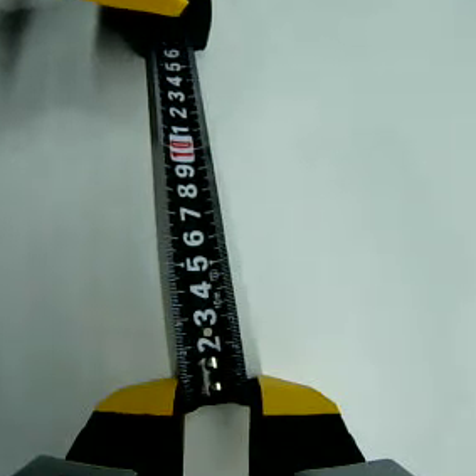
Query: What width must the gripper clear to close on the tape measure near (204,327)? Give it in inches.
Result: ~0.9 inches
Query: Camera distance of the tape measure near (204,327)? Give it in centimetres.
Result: ~11.2 centimetres
